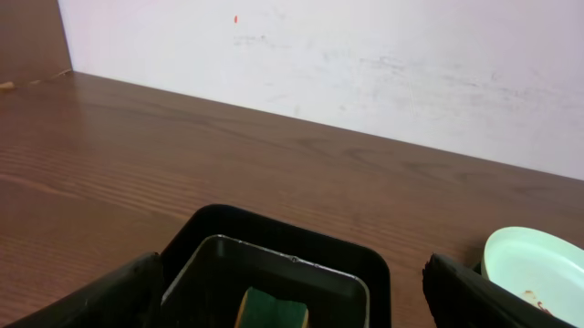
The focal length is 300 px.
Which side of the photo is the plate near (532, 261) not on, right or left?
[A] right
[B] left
B

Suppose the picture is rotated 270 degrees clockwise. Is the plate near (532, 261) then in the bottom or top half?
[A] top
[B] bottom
A

